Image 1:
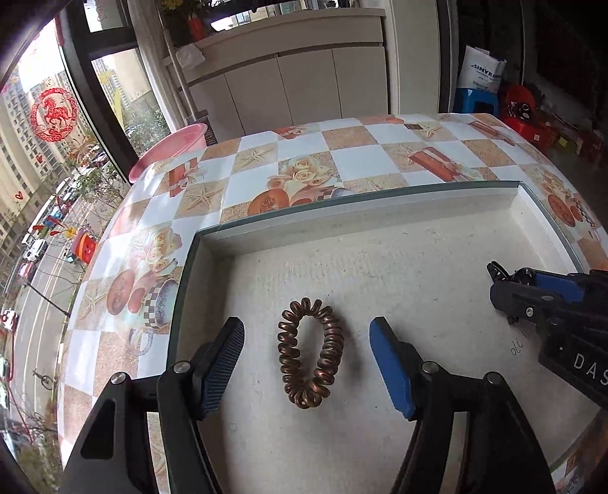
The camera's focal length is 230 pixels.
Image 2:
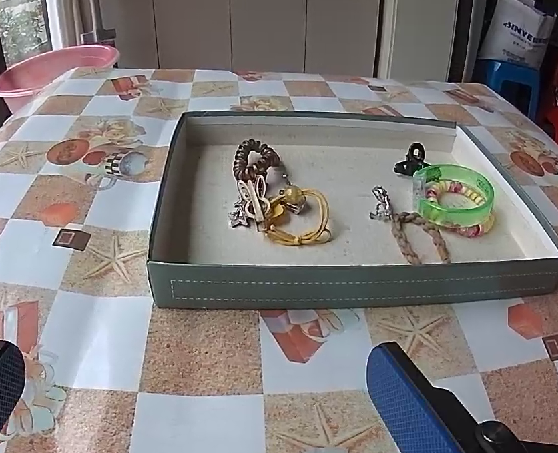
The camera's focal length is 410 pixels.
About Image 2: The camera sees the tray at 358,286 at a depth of 9 inches.
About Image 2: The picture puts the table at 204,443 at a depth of 7 inches.
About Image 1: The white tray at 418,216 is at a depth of 7 inches.
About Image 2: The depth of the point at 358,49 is 60 inches.
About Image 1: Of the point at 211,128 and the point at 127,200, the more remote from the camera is the point at 211,128.
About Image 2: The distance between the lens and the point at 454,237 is 12 inches.
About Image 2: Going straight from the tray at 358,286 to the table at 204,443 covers 5 inches.
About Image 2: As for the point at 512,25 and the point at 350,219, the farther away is the point at 512,25.
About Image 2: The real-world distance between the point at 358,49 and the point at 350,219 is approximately 56 inches.
